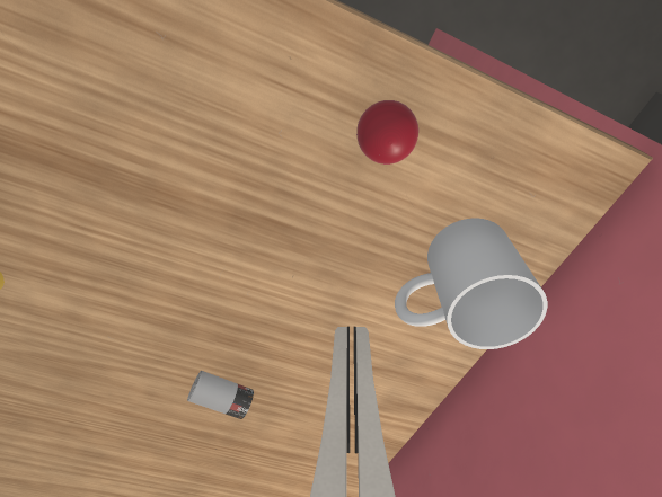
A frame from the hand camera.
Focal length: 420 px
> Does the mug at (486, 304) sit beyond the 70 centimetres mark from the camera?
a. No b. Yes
a
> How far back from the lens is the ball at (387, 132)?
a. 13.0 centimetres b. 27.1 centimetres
b
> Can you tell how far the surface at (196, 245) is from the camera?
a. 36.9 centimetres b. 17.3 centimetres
a
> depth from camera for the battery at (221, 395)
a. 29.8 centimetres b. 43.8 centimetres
b
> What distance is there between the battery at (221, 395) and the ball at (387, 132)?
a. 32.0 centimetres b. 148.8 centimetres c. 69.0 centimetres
a
